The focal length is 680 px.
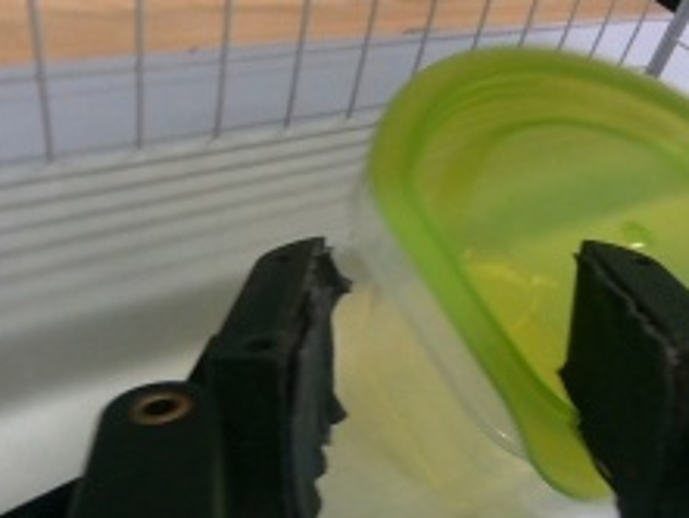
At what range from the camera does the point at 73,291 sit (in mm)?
174

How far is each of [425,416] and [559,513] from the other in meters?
0.040

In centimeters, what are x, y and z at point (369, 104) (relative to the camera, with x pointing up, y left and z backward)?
(5.9, -1.0, -26.0)

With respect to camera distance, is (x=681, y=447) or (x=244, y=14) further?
(x=244, y=14)

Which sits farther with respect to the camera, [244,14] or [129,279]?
[244,14]

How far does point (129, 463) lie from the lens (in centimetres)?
6.4

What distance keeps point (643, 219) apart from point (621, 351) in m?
0.096

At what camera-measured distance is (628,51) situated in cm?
37.4

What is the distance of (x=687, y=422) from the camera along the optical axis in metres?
0.068

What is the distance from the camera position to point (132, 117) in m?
0.227

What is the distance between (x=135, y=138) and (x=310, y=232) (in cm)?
6.5

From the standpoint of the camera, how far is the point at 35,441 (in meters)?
0.145

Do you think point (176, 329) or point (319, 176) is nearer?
point (176, 329)

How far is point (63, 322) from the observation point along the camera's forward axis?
0.547ft

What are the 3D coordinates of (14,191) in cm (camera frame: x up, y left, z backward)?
(1.9, 9.2, -19.5)

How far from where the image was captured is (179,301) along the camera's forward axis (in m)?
0.178

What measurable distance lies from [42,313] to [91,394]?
27 millimetres
